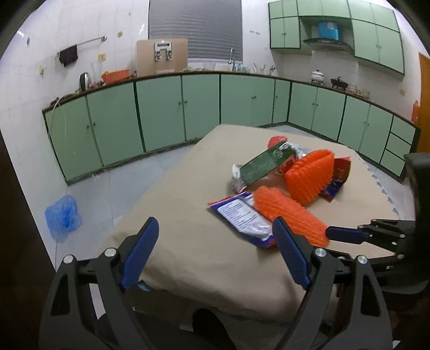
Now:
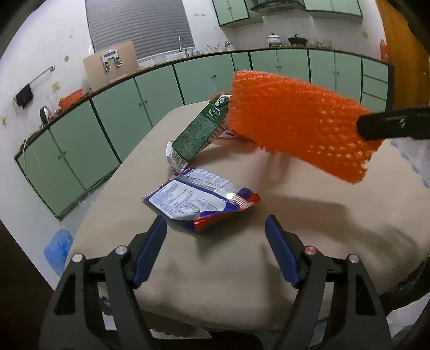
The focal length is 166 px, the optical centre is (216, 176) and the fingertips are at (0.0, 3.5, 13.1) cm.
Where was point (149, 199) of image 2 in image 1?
[217, 208]
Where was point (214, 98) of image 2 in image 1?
[279, 142]
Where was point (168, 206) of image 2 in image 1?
[237, 221]
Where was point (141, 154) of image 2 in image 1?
[198, 165]
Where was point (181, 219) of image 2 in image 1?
[251, 235]
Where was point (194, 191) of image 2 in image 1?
[257, 215]
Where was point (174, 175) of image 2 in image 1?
[235, 194]
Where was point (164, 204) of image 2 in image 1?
[233, 218]
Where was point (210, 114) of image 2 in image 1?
[273, 154]
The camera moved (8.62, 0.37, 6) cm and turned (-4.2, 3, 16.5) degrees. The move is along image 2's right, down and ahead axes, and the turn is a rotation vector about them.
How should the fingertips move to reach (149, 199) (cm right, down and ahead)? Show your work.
Same point in image 1: (217, 208)
Lens distortion: too large to triangulate
Depth by eye: about 18.9 cm
Right of the camera: about -8.2 cm
Down from the camera: about 2.8 cm
Offset = (right, down, depth) - fingertips = (-8.2, 2.8, 18.9) - (0.0, 3.5, 13.1) = (-8.2, -0.7, 5.8) cm
Between the fingers? no
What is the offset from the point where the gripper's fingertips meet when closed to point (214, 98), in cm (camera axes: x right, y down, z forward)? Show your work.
Same point in image 1: (279, 142)
Lens distortion: too large to triangulate
Depth by eye: about 22.4 cm
Right of the camera: about -0.2 cm
Down from the camera: about -11.3 cm
Offset = (right, down, depth) - fingertips = (-0.2, -11.3, 22.4) - (0.0, 3.5, 13.1) = (-0.2, -14.8, 9.3) cm
Between the fingers? no
